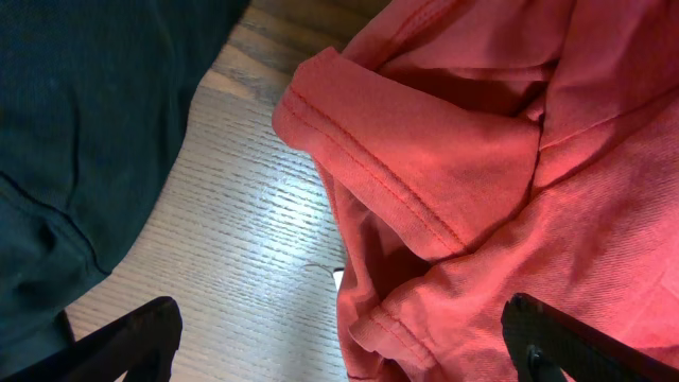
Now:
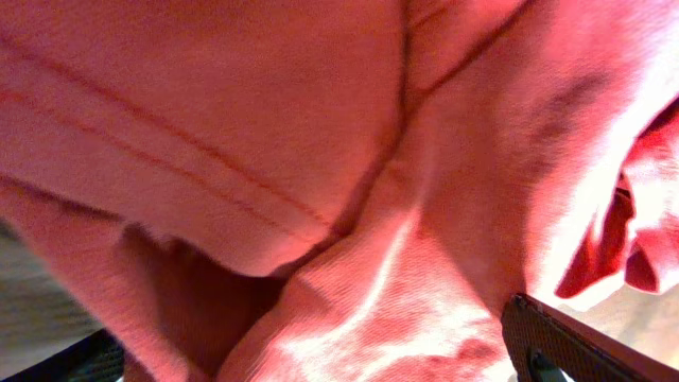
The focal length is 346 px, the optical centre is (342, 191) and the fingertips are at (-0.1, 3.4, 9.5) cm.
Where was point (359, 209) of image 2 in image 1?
[482, 241]
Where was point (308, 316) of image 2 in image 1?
[438, 284]
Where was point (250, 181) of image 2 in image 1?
[430, 213]
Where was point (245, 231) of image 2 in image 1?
[421, 234]
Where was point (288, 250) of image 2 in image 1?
[438, 250]
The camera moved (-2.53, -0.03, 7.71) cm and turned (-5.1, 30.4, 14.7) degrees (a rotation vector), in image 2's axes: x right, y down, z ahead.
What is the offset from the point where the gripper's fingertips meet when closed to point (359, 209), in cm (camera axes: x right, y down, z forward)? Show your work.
In image 1: (482, 241)
Lens distortion: small
Without the rotation = (482, 241) rotated by (5.1, -30.4, -14.7) degrees = (296, 196)
Parallax in x = 296 - 359 = -63 px
Pixels from centre = 296 - 342 = -46 px
Depth = (focal length * move right - pixels from centre * move ahead) / parallax = (346 * (-2.53) - (-46) * 7.71) / (-63) = (-875.38 - (-354.66)) / (-63) = -520.72 / (-63) = 8.3 cm
Right of the camera = (x - centre x) * depth / focal length = (359 - 342) * 8.3 / 346 = 0.4 cm
Down from the camera = (y - centre y) * depth / focal length = (209 - 191) * 8.3 / 346 = 0.4 cm
Offset = (right, down, depth) - fingertips = (0.4, 0.4, 8.3) - (-0.1, 3.4, 9.5) = (0.5, -3.0, -1.2) cm
Between the fingers? no
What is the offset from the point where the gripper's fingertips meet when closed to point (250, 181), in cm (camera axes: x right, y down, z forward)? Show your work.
In image 1: (430, 213)
Lens distortion: small, but there's too little parallax to triangulate reliably
Depth by eye ≈ 8.1 cm
Right of the camera = (x - centre x) * depth / focal length = (250 - 342) * 8.1 / 346 = -2.2 cm
Down from the camera = (y - centre y) * depth / focal length = (181 - 191) * 8.1 / 346 = -0.2 cm
Offset = (right, down, depth) - fingertips = (-2.2, -0.2, 8.1) - (-0.1, 3.4, 9.5) = (-2.1, -3.6, -1.4) cm
Between the fingers? no
